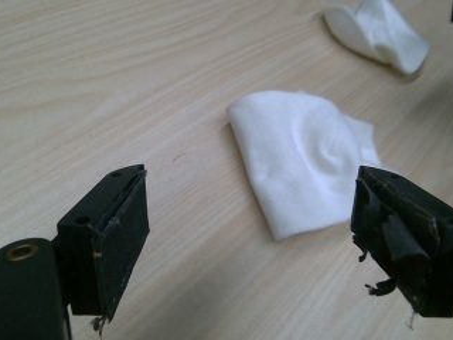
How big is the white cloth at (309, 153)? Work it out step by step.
Actual size ≈ 7.8 cm
Edges: (290, 93), (333, 223)
Apparent size = √((333 - 290)² + (223 - 93)²) = 137 px
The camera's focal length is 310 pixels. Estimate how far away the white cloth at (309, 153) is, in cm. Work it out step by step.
Distance = focal length × actual size / apparent size = 310 × 7.8 / 137 = 17.6 cm
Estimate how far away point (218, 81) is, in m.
0.209
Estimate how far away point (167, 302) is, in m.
0.129
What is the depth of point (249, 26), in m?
0.254
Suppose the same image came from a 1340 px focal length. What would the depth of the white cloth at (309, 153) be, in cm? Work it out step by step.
Distance = focal length × actual size / apparent size = 1340 × 7.8 / 137 = 76.3 cm
